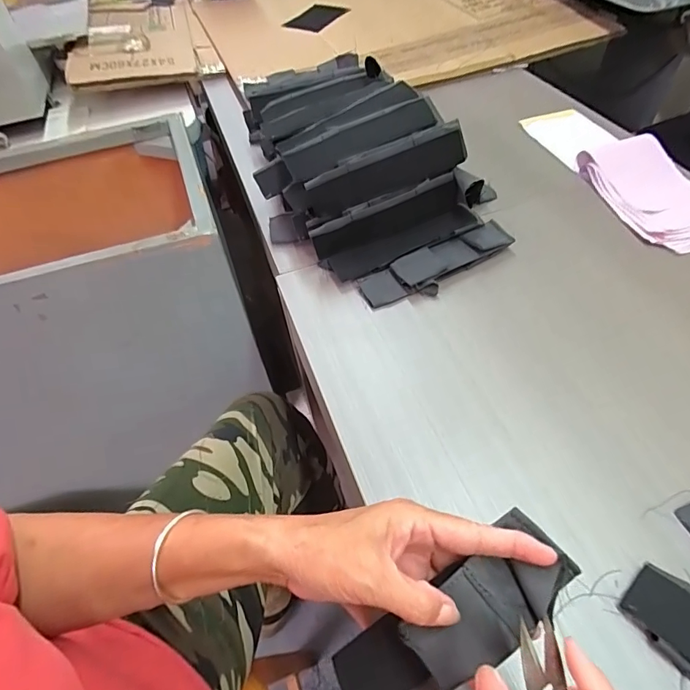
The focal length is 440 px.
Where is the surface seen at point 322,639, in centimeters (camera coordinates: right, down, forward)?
(-4.7, 60.3, 91.1)

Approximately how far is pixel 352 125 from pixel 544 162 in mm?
319

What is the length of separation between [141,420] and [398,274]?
511 mm

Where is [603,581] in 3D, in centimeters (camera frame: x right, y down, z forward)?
(19.1, 17.4, 32.8)

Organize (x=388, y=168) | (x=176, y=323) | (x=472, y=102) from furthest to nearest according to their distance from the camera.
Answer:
(x=472, y=102)
(x=176, y=323)
(x=388, y=168)

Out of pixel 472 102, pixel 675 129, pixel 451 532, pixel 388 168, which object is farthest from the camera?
pixel 675 129

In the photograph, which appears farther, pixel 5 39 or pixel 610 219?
pixel 5 39

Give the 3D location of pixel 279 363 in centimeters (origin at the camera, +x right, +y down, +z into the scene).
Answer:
(-18.5, 5.1, 124.7)

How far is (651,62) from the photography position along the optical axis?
1.45m

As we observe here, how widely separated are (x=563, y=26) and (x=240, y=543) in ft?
3.65

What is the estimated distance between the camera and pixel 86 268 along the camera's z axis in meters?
0.61

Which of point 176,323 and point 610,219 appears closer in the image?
point 610,219

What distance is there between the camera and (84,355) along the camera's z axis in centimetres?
68.6

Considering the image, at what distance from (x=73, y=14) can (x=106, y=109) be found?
40.0cm

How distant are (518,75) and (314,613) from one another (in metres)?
1.15

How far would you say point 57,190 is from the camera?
0.88 m

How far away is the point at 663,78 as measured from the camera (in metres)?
1.49

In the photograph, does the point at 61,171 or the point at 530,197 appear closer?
the point at 530,197

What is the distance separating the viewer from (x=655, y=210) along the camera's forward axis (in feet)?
1.87

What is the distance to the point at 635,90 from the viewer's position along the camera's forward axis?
5.060ft

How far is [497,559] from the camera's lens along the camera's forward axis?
0.25 meters

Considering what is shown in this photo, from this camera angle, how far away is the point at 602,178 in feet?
1.98

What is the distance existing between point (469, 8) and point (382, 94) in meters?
0.66
